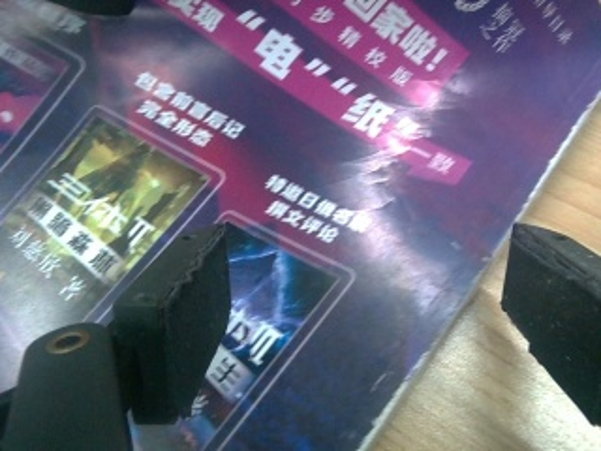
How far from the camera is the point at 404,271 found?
0.106 meters

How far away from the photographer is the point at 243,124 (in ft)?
0.395

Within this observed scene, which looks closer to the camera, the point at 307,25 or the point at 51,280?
the point at 51,280

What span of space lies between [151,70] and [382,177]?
0.269 feet

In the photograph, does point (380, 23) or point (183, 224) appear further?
point (380, 23)

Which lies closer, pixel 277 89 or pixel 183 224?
pixel 183 224

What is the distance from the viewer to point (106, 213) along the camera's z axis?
0.357ft

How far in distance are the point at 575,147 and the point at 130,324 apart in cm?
14.1

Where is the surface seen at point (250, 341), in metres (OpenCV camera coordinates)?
(-0.011, 0.027, 0.097)

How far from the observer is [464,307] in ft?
0.355

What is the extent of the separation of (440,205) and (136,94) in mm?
97

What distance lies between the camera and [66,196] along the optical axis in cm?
11.2

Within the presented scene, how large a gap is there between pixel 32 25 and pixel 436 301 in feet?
0.509

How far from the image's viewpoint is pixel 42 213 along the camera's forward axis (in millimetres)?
110

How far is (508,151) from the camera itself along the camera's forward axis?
0.381ft

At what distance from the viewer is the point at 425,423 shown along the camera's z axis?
9.8cm

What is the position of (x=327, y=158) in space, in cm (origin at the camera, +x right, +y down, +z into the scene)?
(0.8, -1.8, 11.2)

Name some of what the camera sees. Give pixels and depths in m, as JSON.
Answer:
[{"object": "purple cover", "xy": [310, 170], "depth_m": 0.111}]
